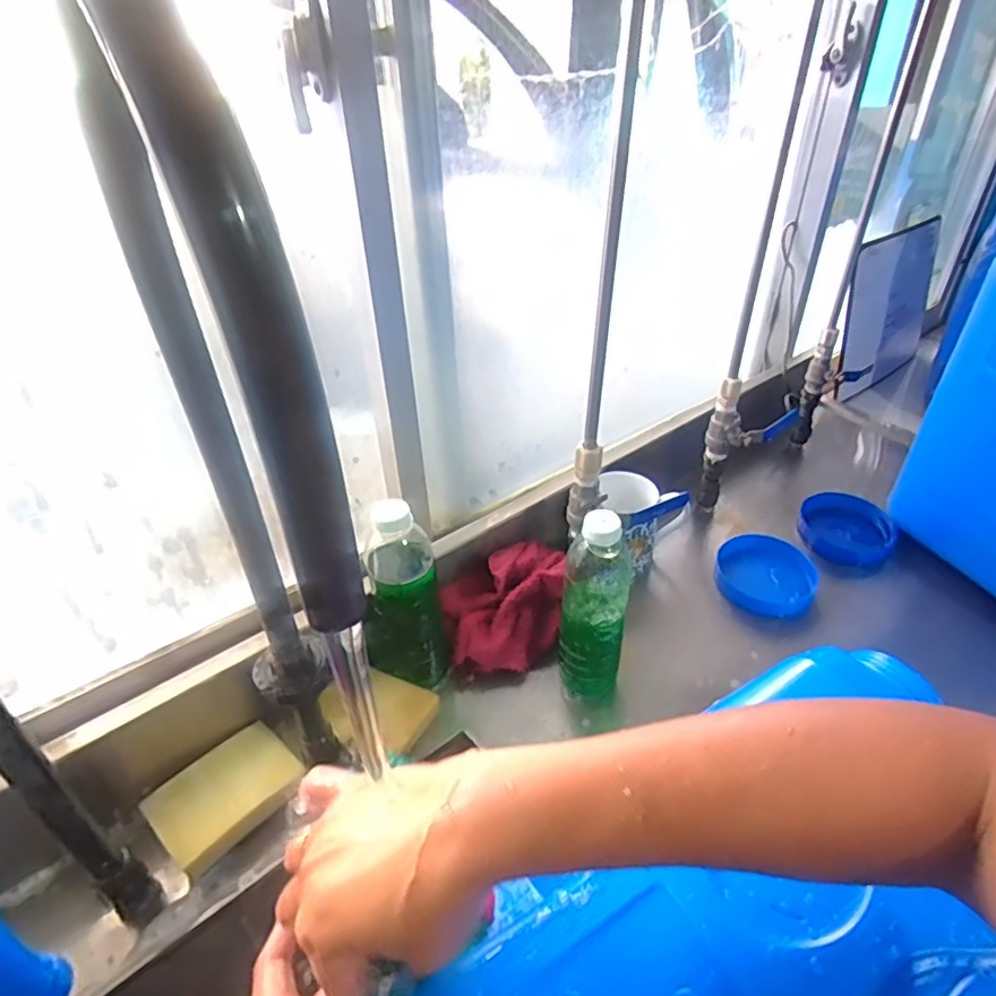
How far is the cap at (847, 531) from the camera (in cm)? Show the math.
Edge pixels: (798, 530), (897, 530)
Actual size ≈ 13.1 cm
Size in pixels = 897 − 798 = 99 px
Focal length ≈ 640 px
Depth = focal length × actual size ÷ size in pixels = 640 × 13.1 ÷ 99 = 84.7 cm
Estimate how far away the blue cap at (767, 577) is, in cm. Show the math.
Edge pixels: (714, 577), (818, 577)
Actual size ≈ 12.3 cm
Size in pixels = 818 − 714 = 104 px
Depth = focal length × actual size ÷ size in pixels = 640 × 12.3 ÷ 104 = 75.7 cm
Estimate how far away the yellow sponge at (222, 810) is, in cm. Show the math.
Edge pixels: (161, 844), (284, 743)
Actual size ≈ 13.2 cm
Size in pixels = √((284 − 161)² + (844 − 743)²) = 159 px
Depth = focal length × actual size ÷ size in pixels = 640 × 13.2 ÷ 159 = 53.1 cm
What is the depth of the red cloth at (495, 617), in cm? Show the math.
Edge pixels: (516, 542), (516, 675)
Actual size ≈ 14.0 cm
Size in pixels = 675 − 542 = 133 px
Depth = focal length × actual size ÷ size in pixels = 640 × 14.0 ÷ 133 = 67.4 cm
